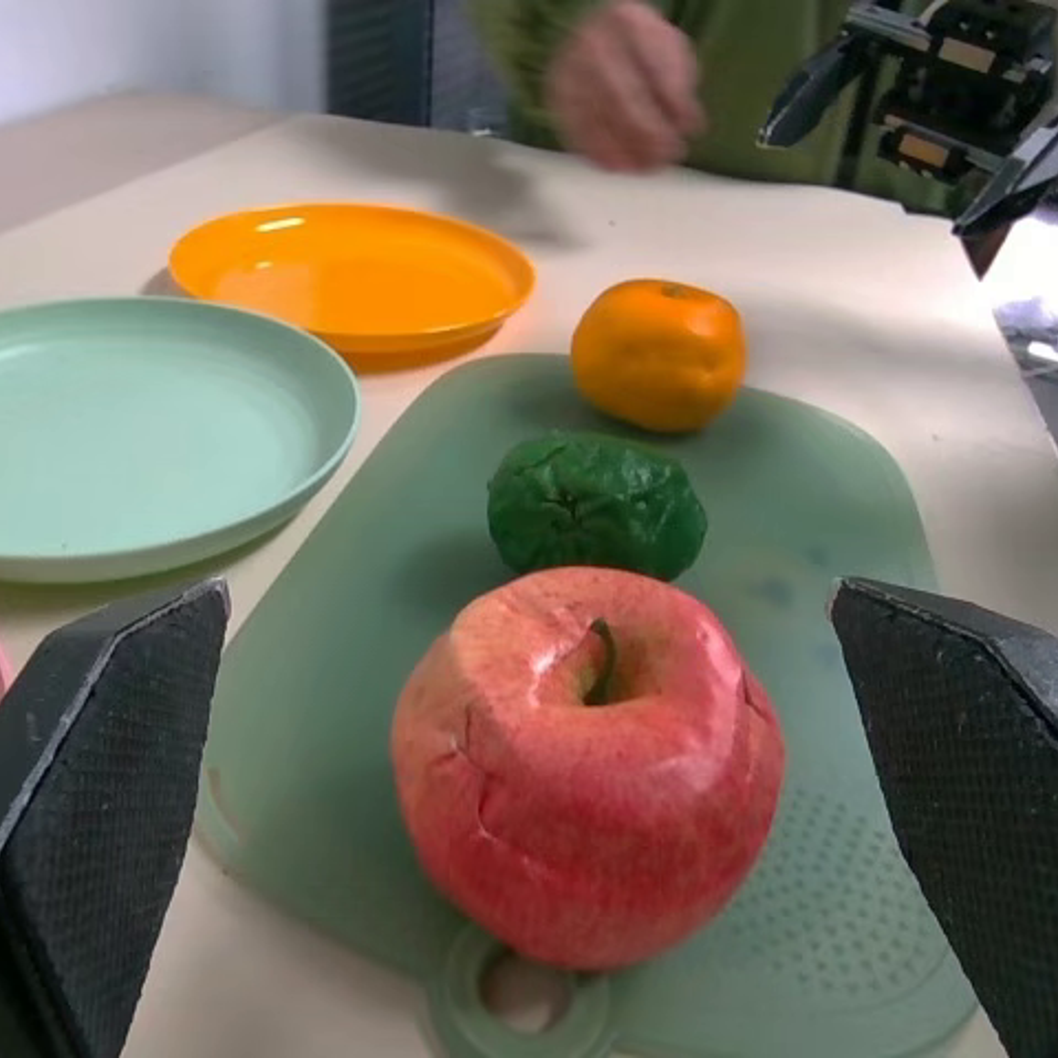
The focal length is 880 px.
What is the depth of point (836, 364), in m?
0.453
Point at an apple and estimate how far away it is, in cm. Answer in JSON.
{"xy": [587, 761], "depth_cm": 15.0}
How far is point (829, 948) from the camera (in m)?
0.191
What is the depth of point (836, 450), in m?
0.376
